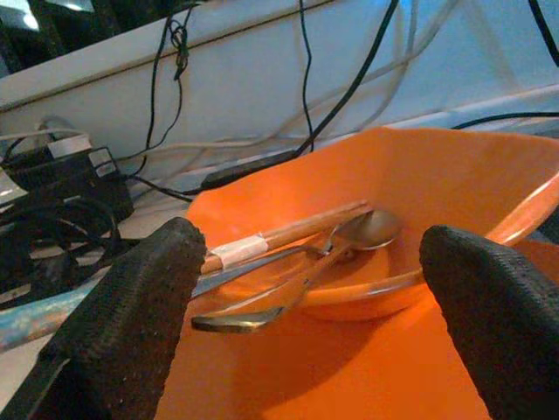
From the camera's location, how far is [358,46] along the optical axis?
1.392 feet

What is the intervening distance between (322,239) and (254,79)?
0.32m

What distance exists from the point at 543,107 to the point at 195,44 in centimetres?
43.7

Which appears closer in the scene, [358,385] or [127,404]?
[127,404]

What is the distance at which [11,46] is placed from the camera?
558 millimetres

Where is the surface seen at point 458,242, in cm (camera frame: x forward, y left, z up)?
(8.4, -4.2, -0.7)

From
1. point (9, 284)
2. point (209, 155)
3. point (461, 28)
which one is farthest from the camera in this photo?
point (209, 155)

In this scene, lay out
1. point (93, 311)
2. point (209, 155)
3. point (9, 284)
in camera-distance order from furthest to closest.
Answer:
point (209, 155) > point (9, 284) > point (93, 311)

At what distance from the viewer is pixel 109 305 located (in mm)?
64

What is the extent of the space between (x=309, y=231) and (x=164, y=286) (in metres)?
0.13

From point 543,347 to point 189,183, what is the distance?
0.52 m

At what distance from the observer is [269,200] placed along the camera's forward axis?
26.9 cm

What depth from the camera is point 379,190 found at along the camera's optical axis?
254mm

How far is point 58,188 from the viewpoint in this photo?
46.1cm

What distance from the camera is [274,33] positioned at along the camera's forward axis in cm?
43.5

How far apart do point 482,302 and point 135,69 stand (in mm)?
534

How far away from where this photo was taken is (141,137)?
532 millimetres

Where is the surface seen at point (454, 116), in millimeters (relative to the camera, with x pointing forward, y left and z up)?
(442, -219, 121)

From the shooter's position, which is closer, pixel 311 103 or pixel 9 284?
pixel 9 284

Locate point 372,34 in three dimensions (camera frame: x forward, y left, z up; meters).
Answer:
(0.416, -0.108, 0.212)

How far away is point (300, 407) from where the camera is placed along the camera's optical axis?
14.6 centimetres

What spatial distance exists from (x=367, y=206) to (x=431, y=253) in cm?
15.2

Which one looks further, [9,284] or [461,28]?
[461,28]
